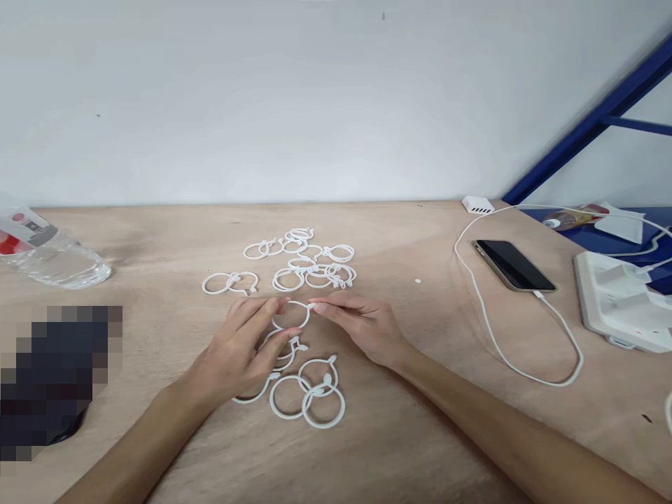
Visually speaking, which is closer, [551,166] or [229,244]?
[229,244]

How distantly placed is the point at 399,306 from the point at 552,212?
25.72 inches

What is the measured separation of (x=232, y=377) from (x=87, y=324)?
0.228m

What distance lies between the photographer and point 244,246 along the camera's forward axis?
15.40 inches

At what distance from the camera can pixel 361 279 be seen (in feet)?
1.189

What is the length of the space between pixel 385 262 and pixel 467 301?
0.146 metres

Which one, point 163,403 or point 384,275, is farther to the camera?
point 384,275

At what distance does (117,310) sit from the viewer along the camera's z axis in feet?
0.779

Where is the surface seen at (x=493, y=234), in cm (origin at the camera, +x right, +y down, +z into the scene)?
(34.5, -5.0, 50.8)

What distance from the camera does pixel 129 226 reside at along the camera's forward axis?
397 mm

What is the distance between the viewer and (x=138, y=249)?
1.177 feet

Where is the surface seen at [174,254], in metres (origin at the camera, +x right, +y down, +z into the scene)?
(-0.285, 0.006, 0.359)

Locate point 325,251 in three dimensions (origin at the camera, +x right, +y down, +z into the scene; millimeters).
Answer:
(-20, -2, 392)

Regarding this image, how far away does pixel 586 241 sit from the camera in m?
0.689

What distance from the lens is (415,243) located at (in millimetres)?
454

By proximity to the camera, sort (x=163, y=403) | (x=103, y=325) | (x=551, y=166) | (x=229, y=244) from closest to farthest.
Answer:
(x=163, y=403)
(x=103, y=325)
(x=229, y=244)
(x=551, y=166)

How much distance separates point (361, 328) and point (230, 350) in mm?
126

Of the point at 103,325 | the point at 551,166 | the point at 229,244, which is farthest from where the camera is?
the point at 551,166

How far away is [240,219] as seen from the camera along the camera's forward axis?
450 millimetres

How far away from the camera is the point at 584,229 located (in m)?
0.702

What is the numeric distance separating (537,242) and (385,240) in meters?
0.343

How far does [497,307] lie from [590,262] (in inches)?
9.69

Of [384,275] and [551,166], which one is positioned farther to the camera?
[551,166]
